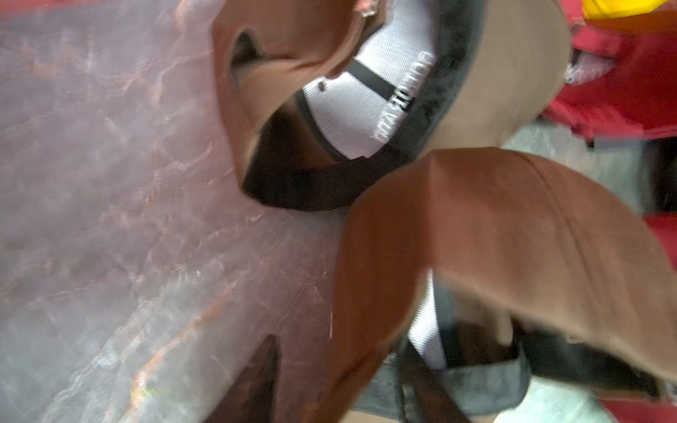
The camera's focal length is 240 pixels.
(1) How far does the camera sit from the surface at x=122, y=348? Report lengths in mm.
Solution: 155 millimetres.
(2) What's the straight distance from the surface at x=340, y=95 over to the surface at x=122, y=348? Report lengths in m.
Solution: 0.242 metres
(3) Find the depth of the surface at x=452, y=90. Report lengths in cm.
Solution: Approximately 18.4 centimetres.
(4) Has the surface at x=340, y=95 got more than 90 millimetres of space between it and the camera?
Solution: yes
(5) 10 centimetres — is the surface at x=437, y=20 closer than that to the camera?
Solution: no
